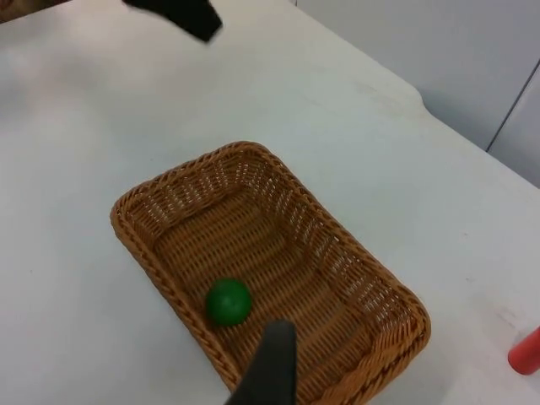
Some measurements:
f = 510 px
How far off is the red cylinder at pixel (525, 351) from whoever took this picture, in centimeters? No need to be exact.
Approximately 50 centimeters

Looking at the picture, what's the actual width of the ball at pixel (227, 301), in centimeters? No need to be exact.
Approximately 4 centimeters

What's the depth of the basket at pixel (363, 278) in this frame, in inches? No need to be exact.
Approximately 20 inches

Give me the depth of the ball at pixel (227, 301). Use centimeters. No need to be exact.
Approximately 48 centimeters

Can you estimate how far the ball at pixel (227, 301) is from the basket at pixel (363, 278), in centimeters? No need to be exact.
Approximately 14 centimeters

